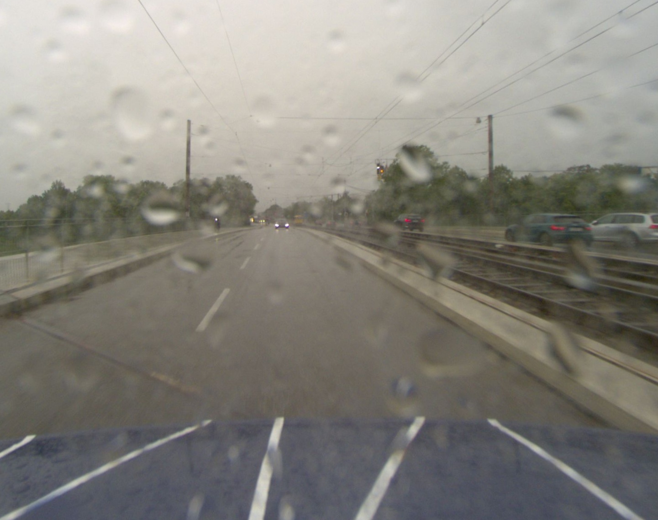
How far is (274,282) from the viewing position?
932 cm

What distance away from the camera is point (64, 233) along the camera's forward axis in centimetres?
1602

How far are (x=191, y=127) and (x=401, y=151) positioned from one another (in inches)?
1841

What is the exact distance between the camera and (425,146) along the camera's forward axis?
72.6 metres

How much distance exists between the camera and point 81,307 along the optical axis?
289 inches

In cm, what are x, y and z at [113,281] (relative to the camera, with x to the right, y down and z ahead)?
(-557, 56, 1024)

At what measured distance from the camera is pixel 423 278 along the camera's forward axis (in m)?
8.69

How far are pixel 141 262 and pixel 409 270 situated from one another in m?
8.16

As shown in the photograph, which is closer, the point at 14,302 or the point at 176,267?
the point at 14,302

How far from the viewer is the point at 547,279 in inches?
376

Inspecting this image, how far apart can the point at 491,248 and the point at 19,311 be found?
50.9 ft

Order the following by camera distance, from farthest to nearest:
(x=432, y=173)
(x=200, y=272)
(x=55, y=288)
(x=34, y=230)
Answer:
(x=432, y=173) → (x=34, y=230) → (x=200, y=272) → (x=55, y=288)

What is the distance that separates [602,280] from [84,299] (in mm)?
10517

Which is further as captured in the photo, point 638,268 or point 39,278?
point 638,268

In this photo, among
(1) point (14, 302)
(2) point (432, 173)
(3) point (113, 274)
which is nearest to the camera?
(1) point (14, 302)

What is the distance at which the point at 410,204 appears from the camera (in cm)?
7204

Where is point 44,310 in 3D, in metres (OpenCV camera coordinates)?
(-5.13, 0.91, 7.06)

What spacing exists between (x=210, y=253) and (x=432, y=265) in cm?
883

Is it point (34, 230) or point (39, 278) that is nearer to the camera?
point (39, 278)

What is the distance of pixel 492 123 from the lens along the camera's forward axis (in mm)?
42662

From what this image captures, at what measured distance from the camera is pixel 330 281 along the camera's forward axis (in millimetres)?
9446

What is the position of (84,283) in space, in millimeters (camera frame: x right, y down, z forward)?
(-5462, 520, 8781)

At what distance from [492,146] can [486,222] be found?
7.66m
